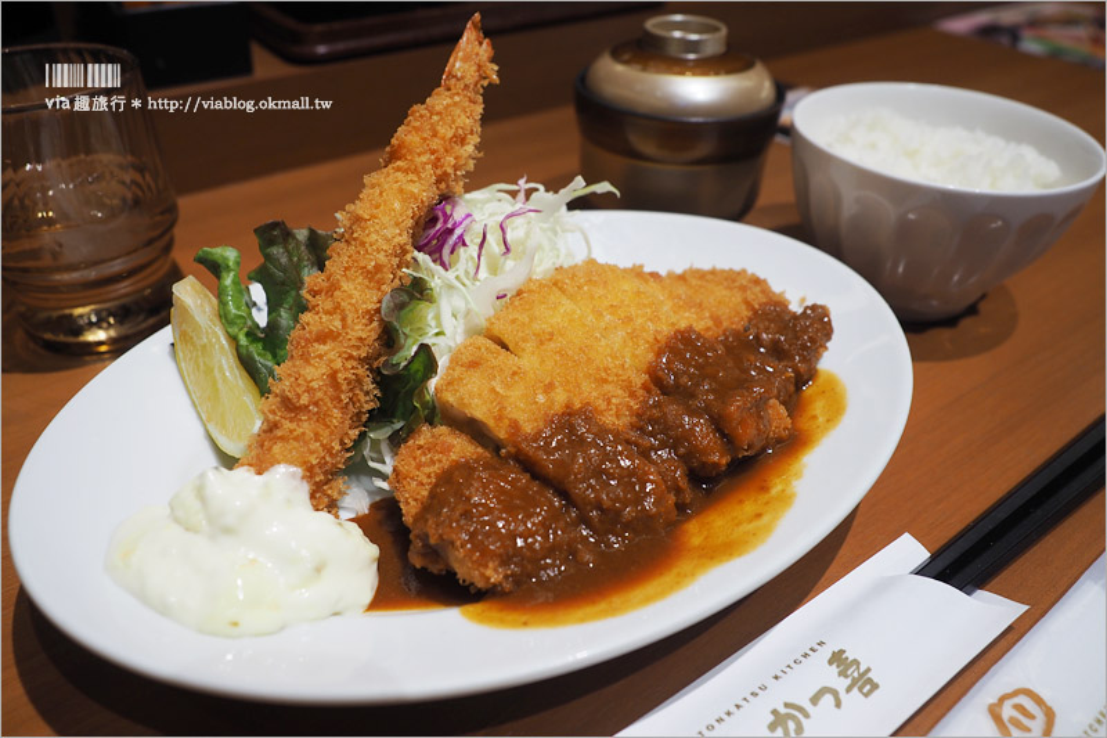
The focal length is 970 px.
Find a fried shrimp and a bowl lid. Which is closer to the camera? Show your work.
Fried shrimp: at (367, 276), depth ~ 34.2 cm
Bowl lid: at (681, 72), depth ~ 46.6 cm
Compare the depths: 34.2 < 46.6
Closer to the camera: fried shrimp
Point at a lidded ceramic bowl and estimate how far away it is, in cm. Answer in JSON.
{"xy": [677, 119], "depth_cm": 46.0}
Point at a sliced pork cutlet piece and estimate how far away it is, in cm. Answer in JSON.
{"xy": [545, 442], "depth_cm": 31.4}
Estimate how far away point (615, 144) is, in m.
0.485
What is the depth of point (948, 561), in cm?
31.9
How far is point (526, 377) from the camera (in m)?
0.331
